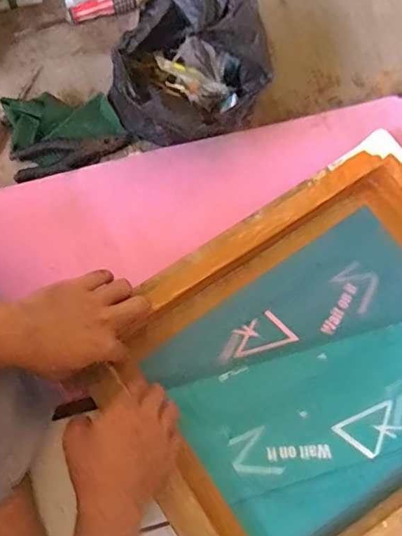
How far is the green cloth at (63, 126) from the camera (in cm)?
69.0
